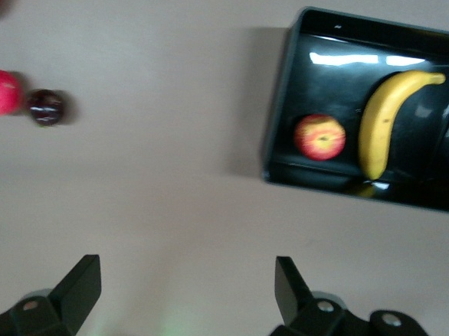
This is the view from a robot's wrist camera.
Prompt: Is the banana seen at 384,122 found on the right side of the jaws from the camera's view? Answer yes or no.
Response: yes

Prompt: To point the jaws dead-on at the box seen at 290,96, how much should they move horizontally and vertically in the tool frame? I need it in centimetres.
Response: right 15.1 centimetres / up 13.9 centimetres

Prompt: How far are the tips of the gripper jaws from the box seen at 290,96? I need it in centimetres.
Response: ~40.5 centimetres

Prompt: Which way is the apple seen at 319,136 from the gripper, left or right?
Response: right

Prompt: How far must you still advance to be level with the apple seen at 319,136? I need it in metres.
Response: ~0.293 metres

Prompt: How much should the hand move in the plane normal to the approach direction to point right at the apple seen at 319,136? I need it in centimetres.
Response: right 18.1 centimetres / up 7.2 centimetres

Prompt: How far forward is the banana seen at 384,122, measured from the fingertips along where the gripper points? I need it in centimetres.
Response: ~31.0 centimetres

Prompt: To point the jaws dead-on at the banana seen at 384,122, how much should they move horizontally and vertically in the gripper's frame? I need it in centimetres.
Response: right 29.0 centimetres / up 9.4 centimetres

